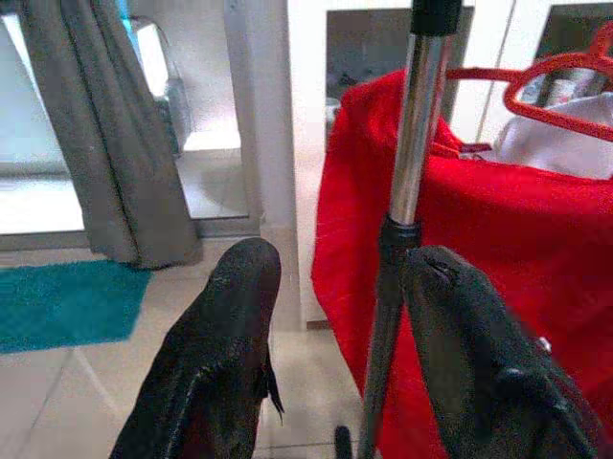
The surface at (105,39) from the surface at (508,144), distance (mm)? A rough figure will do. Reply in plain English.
Somewhere around 832 mm.
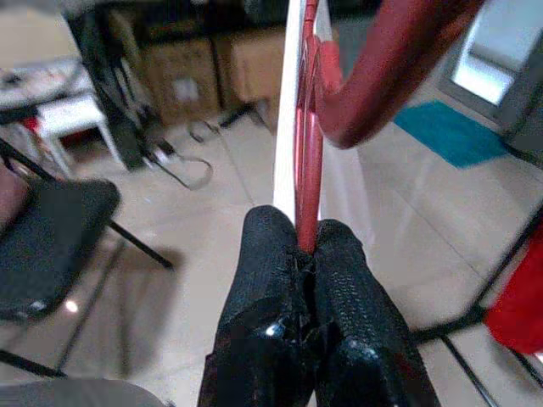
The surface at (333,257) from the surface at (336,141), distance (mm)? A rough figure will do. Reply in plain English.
Somewhere around 25 mm.
